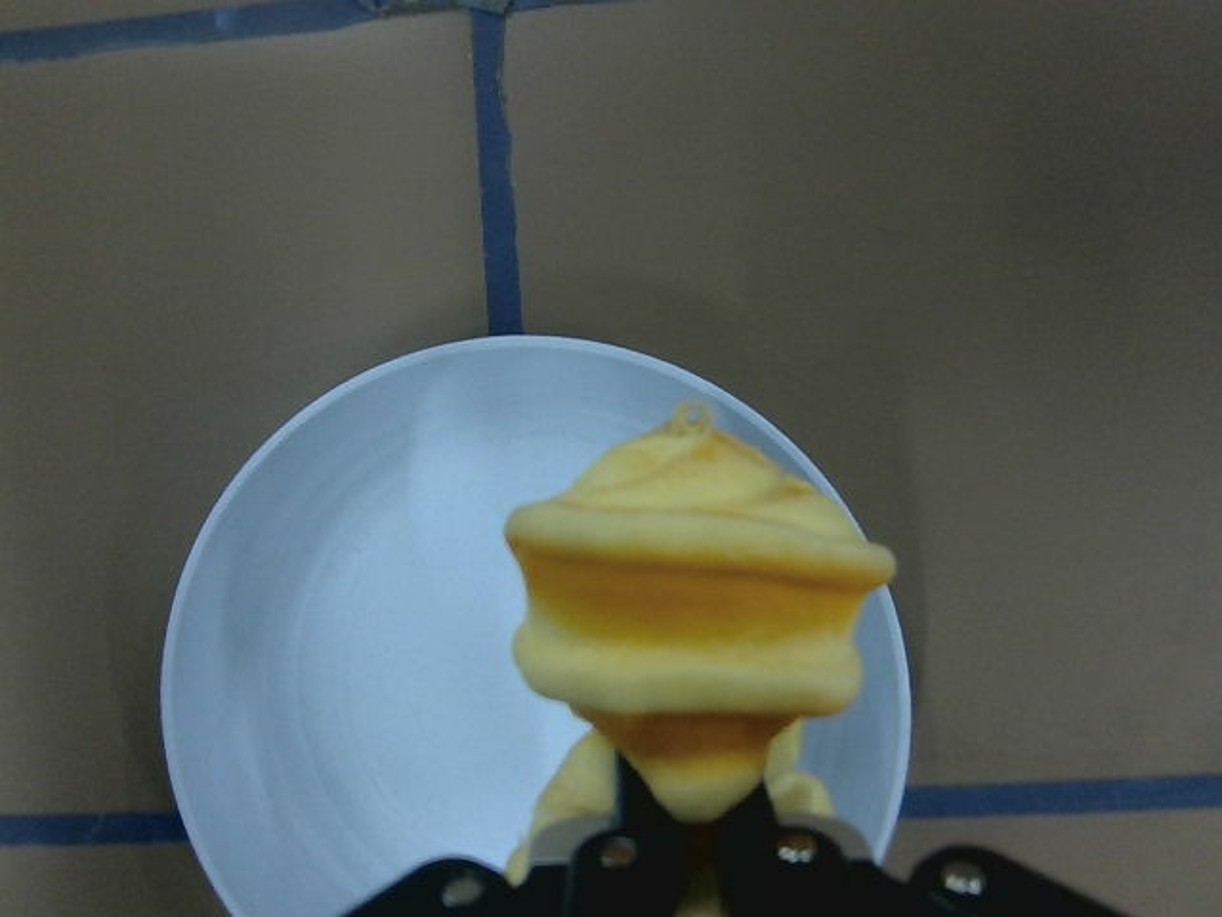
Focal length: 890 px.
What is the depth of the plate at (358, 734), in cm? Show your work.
True size ≈ 18.6 cm
Opposite edges: (197, 854), (657, 359)
Size in the image = sqrt((657 - 197)^2 + (854 - 359)^2) = 676 px
Depth = focal length * true size / size in the image = 890 * 18.6 / 676 = 24.5 cm
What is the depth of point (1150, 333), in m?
0.249
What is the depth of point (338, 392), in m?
0.235
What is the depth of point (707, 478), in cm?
12.5
